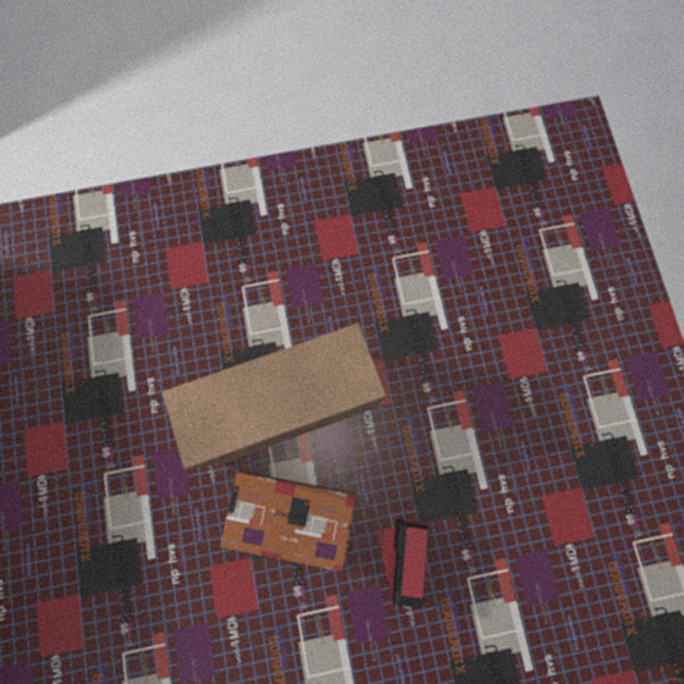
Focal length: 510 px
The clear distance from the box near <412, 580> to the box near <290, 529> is 1.7 in.
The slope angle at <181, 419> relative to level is 0 degrees.
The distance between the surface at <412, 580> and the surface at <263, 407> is 8.1 in.
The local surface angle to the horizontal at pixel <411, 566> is 0 degrees.
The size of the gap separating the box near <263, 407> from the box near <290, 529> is 0.5 in.
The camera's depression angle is 78 degrees.
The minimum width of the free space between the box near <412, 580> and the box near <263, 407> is 4.2 in.
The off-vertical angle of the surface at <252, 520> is 90 degrees.
